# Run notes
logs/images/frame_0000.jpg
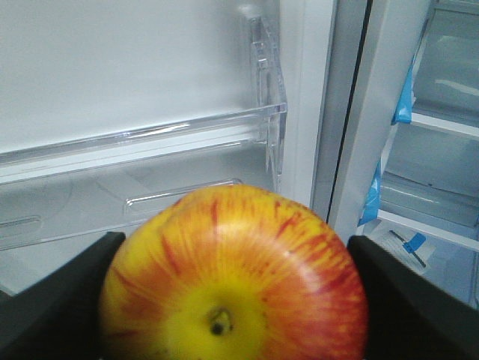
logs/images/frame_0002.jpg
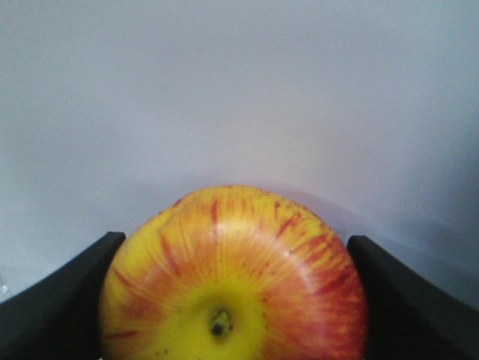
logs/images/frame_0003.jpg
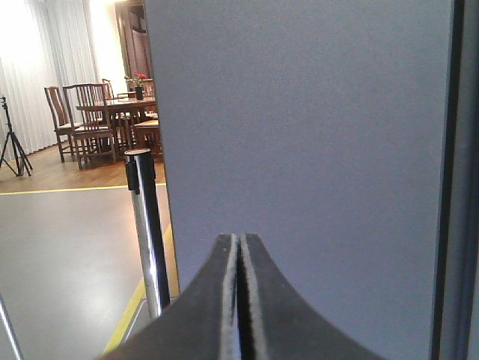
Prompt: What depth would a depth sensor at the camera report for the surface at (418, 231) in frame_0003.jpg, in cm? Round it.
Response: 52 centimetres

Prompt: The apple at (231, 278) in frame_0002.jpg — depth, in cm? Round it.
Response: 9 centimetres

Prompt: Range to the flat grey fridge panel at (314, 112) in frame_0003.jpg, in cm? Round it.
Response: 48 centimetres

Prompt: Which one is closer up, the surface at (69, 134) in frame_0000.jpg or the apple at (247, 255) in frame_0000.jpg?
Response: The apple at (247, 255) in frame_0000.jpg

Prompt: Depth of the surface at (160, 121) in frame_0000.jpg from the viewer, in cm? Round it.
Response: 28 centimetres

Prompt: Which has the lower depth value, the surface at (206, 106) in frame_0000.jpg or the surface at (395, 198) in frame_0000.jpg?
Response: The surface at (206, 106) in frame_0000.jpg

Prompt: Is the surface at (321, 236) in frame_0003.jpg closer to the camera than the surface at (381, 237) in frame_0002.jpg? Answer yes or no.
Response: No

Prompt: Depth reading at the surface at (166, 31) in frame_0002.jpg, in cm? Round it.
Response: 13 centimetres

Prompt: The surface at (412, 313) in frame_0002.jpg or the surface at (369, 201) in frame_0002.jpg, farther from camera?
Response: The surface at (369, 201) in frame_0002.jpg

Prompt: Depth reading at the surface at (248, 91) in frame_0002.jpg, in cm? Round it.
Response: 13 centimetres

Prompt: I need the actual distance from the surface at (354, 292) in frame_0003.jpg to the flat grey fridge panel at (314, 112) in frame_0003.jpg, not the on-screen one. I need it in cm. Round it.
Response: 27 centimetres

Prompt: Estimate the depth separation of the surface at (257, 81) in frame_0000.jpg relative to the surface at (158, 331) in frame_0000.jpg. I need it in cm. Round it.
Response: 18 centimetres

